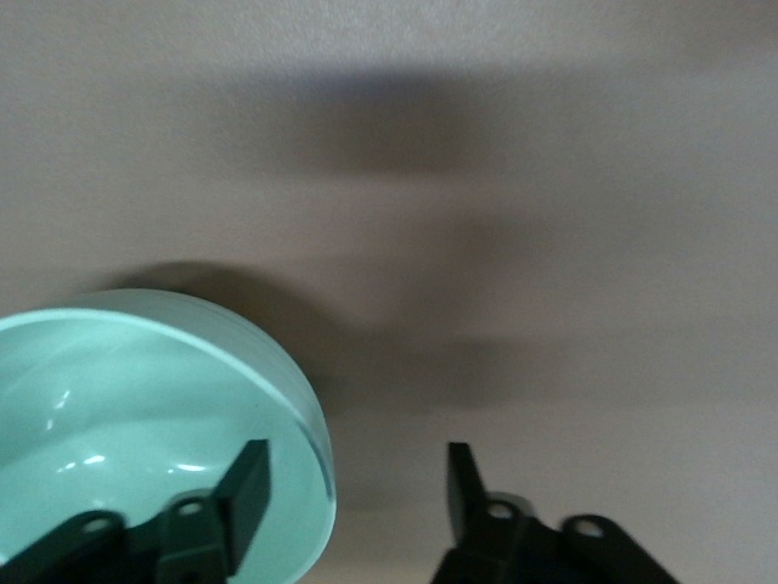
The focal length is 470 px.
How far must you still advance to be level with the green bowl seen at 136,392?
2.5 cm along the approach axis.
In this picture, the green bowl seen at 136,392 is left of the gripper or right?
I'm going with left.
